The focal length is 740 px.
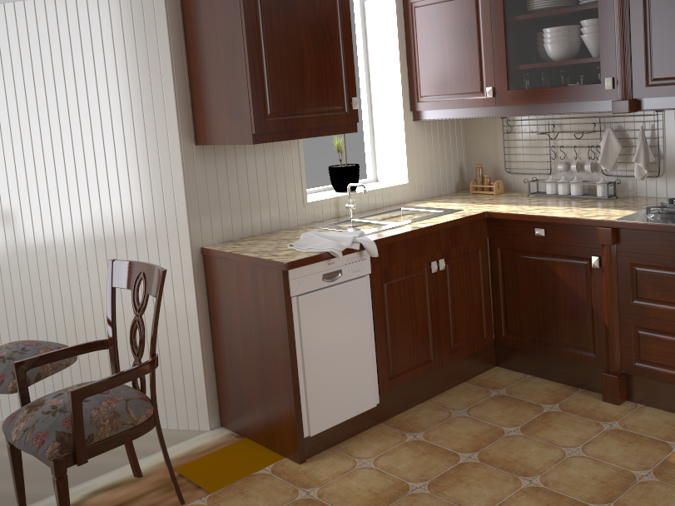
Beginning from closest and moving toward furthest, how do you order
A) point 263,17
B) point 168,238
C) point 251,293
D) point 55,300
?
point 263,17, point 251,293, point 168,238, point 55,300

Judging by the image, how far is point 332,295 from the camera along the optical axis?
9.77ft

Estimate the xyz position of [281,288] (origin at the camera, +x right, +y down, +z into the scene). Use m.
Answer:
(-0.21, 0.13, 2.84)

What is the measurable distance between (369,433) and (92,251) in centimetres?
146

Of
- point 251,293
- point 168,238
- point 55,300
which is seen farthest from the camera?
point 55,300

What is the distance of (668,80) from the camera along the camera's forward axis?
9.52 ft

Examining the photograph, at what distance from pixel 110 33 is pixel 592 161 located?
2416 millimetres

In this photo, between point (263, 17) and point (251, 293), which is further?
point (251, 293)

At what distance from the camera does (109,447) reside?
7.08 feet

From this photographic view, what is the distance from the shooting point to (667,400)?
3.10 m

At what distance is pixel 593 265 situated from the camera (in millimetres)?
3183

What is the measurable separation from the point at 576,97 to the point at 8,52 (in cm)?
255

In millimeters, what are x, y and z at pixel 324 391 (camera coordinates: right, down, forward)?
(-51, 548, 3001)

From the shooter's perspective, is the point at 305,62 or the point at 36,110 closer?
the point at 305,62

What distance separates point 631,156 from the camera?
3567 millimetres

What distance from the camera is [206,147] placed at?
3206 millimetres

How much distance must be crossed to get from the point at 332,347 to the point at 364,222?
2.50ft

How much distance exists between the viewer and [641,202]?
3.42m

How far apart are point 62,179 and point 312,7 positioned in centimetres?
137

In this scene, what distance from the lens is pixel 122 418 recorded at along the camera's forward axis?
2.19 metres

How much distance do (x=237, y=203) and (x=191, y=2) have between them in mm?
900

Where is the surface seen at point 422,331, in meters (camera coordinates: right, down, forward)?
(0.38, 0.35, 3.36)
